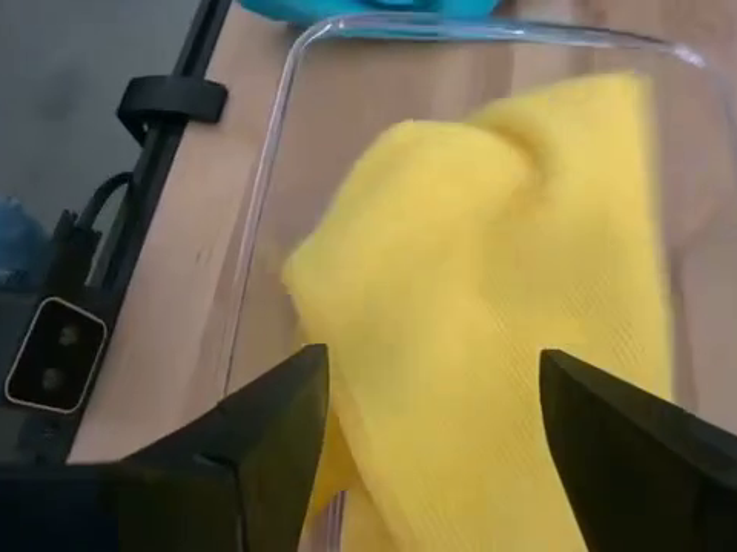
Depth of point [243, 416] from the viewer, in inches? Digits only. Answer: 2.8
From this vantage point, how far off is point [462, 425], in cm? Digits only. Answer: 15.0
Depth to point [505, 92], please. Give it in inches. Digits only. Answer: 11.3
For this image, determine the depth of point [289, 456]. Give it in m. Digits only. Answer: 0.076
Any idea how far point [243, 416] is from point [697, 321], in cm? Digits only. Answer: 24.2
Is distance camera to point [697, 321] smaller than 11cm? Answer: No
